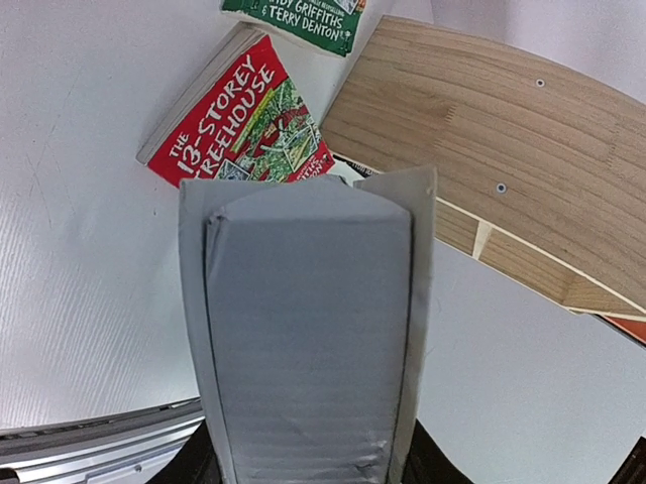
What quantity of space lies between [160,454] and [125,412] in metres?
0.13

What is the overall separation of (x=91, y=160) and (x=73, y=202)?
0.03 m

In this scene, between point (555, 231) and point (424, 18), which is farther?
point (424, 18)

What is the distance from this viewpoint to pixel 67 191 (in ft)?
0.59

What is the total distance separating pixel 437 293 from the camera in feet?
2.96

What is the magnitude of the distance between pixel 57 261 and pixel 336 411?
0.23m

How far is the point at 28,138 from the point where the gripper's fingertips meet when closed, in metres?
0.20

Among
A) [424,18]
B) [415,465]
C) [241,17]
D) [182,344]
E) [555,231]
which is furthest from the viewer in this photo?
[424,18]

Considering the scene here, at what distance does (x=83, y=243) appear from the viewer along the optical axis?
0.21 m

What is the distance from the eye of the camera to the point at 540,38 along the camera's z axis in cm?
41.1

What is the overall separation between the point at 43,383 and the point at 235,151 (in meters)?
0.26

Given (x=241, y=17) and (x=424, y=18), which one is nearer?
(x=241, y=17)

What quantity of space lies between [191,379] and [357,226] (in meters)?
0.42

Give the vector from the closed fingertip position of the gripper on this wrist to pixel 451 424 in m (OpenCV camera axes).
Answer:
(0.391, 0.480, 0.730)

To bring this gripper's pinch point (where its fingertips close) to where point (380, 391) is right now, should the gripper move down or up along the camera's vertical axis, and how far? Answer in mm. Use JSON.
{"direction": "up", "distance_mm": 23}

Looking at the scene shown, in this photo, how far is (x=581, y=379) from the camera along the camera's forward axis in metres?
0.68

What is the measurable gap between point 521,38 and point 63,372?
0.75 meters

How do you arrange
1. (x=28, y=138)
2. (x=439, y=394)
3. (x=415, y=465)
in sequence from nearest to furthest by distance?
(x=415, y=465) → (x=28, y=138) → (x=439, y=394)

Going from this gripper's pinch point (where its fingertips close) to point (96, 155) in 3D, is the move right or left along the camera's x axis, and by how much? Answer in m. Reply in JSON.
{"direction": "left", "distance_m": 0.141}

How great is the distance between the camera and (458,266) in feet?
2.92

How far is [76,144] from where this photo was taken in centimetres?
17.4

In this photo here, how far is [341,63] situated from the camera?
35.3cm

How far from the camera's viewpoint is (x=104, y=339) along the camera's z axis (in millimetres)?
255

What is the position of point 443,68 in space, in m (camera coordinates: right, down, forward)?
(0.142, -0.184, 0.328)

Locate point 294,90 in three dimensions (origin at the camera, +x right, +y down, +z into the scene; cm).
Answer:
(-1.7, -12.7, 28.1)

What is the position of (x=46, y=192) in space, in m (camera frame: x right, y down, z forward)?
(-0.166, -0.028, 0.169)

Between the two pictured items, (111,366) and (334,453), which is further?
(111,366)
